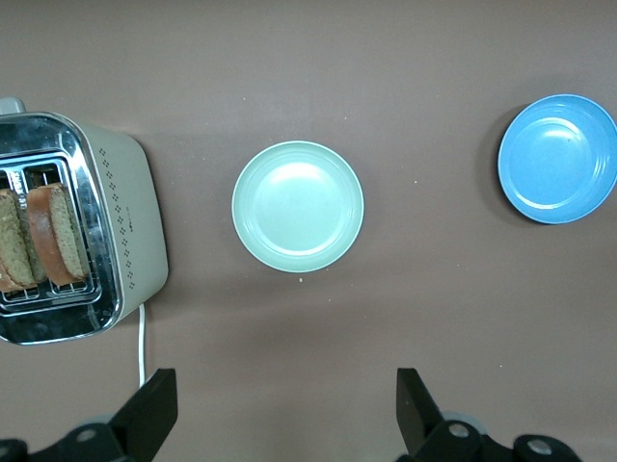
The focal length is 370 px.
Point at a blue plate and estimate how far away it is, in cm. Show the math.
Pixel: (559, 159)
Opposite edges: (556, 94), (556, 223)
Span in pixels = 223 - 94 = 129 px
Actual span ~ 19.8 cm
Depth = focal length * actual span / span in pixels = 370 * 19.8 / 129 = 56.8 cm
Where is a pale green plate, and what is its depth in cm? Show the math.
Pixel: (297, 206)
Opposite edges: (231, 207), (363, 207)
Span in pixels = 363 - 231 = 132 px
Actual span ~ 20.0 cm
Depth = focal length * actual span / span in pixels = 370 * 20.0 / 132 = 56.1 cm
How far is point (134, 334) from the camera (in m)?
0.602
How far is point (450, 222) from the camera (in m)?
0.602
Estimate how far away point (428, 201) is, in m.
0.597
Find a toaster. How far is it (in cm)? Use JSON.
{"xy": [129, 221], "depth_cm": 45.6}
